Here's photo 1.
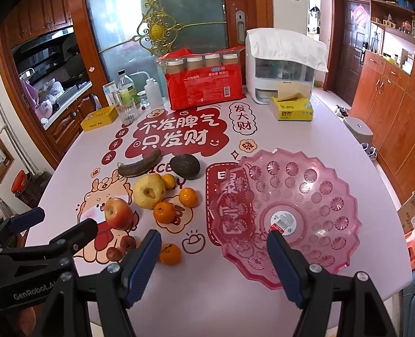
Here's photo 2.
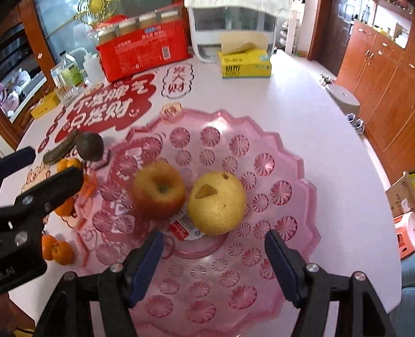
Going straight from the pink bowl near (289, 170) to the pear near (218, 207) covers 9.3cm.
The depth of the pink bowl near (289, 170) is 18.9cm.
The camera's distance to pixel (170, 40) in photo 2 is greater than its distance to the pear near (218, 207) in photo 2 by 27.6cm.
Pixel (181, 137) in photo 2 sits 25.1cm from the camera.
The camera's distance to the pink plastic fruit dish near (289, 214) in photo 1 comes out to 31.9cm.
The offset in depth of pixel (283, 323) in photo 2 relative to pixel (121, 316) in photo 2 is 9.6cm.
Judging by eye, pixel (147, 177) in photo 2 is 19.1cm from the camera.
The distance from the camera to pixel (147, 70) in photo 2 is 50.9cm.
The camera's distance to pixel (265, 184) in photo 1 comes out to 35.2cm.
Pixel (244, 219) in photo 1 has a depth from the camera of 31.4cm.
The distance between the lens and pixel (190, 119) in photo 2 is 24.4cm.
